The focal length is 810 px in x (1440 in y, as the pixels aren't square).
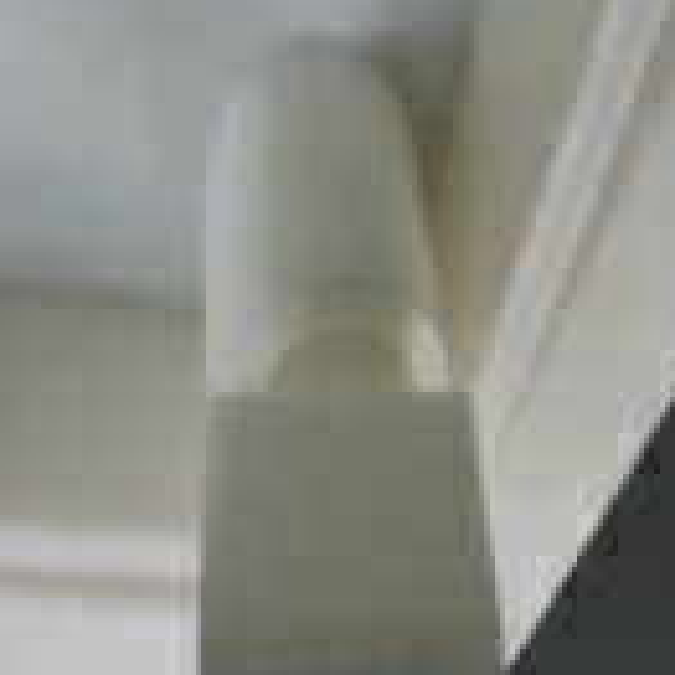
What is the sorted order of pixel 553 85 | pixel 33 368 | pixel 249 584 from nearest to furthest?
1. pixel 249 584
2. pixel 553 85
3. pixel 33 368

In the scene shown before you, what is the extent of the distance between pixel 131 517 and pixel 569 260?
67mm

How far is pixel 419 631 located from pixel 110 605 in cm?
7.0

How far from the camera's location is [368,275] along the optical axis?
0.105 m

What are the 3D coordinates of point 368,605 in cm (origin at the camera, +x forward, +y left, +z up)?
(7.4, -0.3, -1.4)

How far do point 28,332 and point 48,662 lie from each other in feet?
0.101

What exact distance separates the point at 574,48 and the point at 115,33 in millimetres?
61

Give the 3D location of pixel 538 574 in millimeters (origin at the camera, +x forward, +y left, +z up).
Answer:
(138, -34, -22)

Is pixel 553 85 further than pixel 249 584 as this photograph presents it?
Yes

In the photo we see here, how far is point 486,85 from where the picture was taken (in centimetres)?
11.7

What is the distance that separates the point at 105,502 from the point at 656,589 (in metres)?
0.144

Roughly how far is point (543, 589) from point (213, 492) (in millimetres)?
81

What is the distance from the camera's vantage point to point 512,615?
5.68 inches

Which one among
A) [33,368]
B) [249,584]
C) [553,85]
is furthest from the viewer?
[33,368]

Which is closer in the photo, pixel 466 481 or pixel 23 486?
pixel 466 481

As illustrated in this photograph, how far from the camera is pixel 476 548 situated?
0.077m

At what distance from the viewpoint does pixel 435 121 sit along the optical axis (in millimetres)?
127

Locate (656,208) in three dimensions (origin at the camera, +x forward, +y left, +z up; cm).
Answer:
(10.0, -3.8, 0.9)

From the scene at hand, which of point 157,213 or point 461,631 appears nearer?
point 461,631

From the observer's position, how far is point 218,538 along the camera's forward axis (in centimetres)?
7.5

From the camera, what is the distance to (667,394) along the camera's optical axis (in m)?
0.117

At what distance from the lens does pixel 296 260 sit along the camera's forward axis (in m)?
0.106

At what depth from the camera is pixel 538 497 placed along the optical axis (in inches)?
5.01
